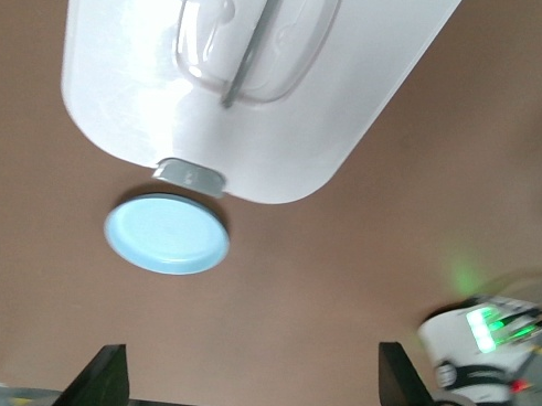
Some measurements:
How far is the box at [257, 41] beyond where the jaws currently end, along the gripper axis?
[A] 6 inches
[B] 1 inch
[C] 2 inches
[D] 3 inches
A
